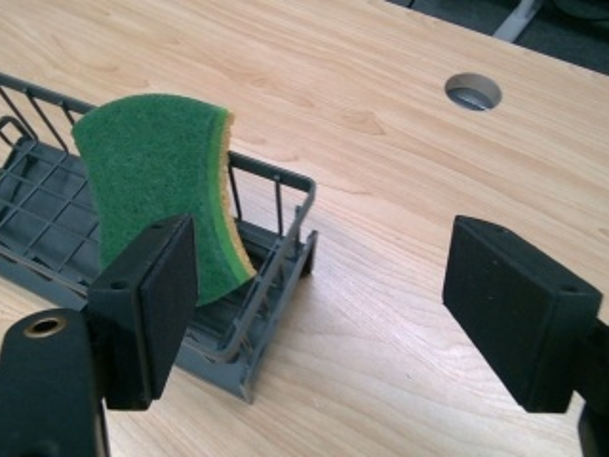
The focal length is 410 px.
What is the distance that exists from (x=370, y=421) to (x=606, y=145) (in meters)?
0.298

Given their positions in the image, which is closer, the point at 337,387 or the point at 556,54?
the point at 337,387

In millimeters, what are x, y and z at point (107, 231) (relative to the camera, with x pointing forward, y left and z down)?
(193, 94, 1)

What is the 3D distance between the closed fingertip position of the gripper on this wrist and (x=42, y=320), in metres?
0.067

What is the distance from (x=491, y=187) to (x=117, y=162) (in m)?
0.268

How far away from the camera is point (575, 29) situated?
1614 millimetres

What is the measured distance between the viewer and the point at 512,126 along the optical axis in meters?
0.357

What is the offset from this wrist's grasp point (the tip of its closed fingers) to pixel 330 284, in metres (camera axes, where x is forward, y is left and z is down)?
(0.166, -0.013, 0.029)

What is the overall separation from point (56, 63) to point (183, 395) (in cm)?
34.4

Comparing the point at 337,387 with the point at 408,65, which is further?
the point at 408,65

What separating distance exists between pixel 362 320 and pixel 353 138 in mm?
157

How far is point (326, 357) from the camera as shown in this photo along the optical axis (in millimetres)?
254

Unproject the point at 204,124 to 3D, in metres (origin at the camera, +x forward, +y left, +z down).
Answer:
(0.177, 0.043, -0.045)

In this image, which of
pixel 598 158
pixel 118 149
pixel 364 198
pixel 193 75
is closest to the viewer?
pixel 118 149

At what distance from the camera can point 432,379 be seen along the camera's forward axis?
24.9 centimetres

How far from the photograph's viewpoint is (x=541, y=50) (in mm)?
1549

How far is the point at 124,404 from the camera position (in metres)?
0.072

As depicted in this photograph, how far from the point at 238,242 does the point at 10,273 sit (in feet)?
0.592

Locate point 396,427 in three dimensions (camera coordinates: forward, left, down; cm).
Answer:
(23.6, -5.2, 11.3)

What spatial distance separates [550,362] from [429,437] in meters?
0.188

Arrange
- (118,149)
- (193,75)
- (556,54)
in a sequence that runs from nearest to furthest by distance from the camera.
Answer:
(118,149) → (193,75) → (556,54)

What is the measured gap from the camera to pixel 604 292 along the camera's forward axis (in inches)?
11.07

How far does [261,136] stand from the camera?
346mm

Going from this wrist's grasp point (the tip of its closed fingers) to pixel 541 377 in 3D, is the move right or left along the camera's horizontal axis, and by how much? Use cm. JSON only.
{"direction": "right", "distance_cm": 3.7}

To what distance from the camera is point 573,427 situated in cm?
23.9

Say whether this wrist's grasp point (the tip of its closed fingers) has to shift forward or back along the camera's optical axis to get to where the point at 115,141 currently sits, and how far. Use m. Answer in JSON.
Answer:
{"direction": "forward", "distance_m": 0.073}
